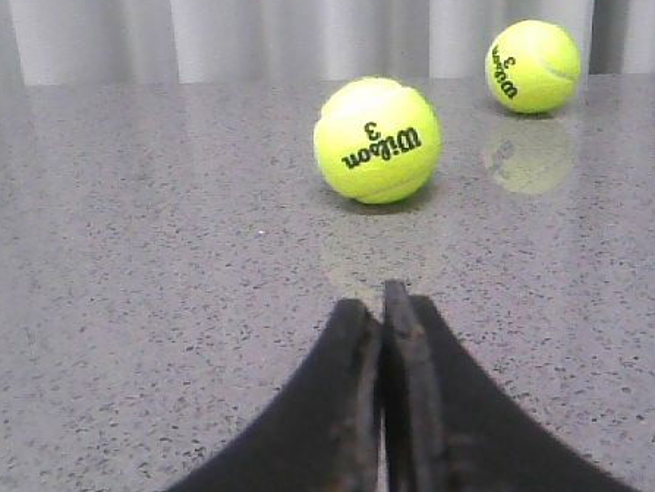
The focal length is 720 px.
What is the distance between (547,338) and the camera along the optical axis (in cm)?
27.1

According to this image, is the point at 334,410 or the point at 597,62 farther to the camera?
the point at 597,62

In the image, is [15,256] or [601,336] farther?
[15,256]

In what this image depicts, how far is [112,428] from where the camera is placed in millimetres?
247

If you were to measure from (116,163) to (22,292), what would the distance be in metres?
0.164

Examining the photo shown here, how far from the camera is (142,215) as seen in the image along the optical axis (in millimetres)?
400

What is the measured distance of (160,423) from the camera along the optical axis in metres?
0.247

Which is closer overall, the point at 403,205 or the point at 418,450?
the point at 418,450

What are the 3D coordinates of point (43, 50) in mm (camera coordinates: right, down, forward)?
(-257, -178, 664)

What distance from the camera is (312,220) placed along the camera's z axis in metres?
0.380

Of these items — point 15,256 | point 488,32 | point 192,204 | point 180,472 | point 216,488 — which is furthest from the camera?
point 488,32

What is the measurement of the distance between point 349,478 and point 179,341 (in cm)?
22.5

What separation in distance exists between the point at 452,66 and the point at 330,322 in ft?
1.843

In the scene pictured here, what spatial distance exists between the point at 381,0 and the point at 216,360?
44.8cm

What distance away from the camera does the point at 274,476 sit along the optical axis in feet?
0.233

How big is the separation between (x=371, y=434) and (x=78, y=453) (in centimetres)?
17.2

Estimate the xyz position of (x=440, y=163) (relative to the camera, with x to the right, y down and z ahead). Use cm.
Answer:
(7.1, -5.2, 44.3)

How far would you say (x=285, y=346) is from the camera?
28.0cm

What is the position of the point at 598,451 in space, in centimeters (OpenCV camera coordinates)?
(8.2, 6.2, 21.9)

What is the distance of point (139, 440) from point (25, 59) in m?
0.526

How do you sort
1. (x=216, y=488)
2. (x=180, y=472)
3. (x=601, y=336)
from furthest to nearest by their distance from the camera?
(x=601, y=336) → (x=180, y=472) → (x=216, y=488)

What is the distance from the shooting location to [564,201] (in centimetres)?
38.0

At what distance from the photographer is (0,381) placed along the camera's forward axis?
0.275m
